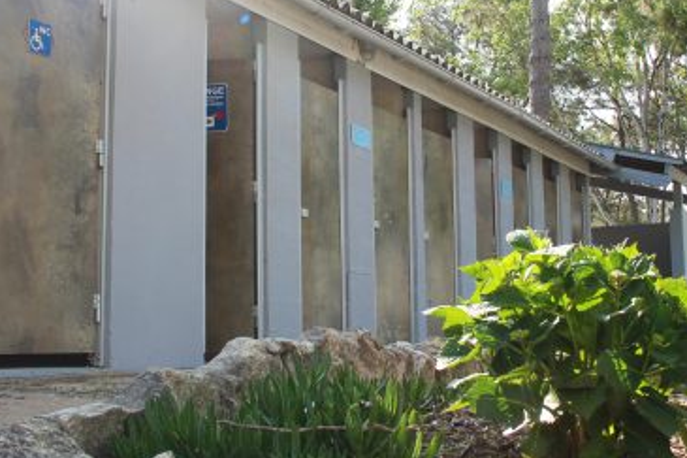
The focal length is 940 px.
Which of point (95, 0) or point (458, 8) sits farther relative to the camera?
point (458, 8)

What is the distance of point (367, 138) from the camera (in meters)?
9.84

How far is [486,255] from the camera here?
12714 mm

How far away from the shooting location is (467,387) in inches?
126

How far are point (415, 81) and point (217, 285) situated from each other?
3.55m

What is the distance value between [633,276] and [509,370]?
50cm

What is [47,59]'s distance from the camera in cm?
685

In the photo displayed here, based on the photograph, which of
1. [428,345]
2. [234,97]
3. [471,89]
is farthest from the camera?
[471,89]

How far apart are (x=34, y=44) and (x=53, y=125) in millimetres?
578

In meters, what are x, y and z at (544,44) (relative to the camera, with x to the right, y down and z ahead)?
(4.11, -3.76, 18.99)

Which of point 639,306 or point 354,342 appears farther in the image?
point 354,342

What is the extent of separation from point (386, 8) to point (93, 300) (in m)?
15.3

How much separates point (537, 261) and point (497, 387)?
0.43 metres

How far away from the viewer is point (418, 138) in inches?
426

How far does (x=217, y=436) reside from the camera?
269 centimetres

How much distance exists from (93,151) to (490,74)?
88.2 ft

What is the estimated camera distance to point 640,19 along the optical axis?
28.5m

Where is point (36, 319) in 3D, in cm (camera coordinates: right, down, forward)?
(-210, 62, 661)

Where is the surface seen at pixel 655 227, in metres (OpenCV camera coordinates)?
(6.41, -0.04, 18.93)

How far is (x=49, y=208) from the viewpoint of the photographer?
6741 millimetres

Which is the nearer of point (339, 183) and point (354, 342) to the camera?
point (354, 342)

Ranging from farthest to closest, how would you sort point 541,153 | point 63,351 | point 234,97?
point 541,153, point 234,97, point 63,351

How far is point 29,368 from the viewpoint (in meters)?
6.42
